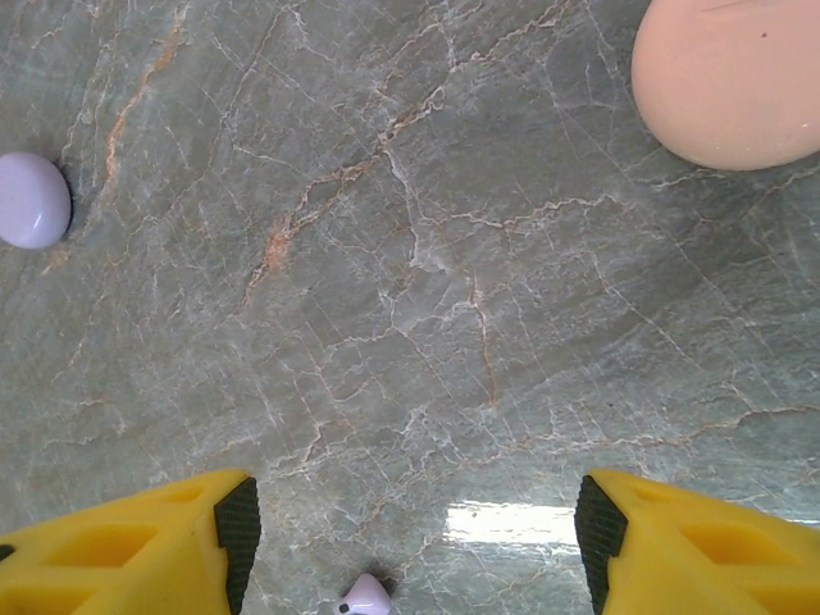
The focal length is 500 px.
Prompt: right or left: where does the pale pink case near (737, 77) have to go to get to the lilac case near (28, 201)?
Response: Left

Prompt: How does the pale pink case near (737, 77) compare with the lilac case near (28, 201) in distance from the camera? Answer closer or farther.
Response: Closer

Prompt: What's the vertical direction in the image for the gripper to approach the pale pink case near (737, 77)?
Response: Up

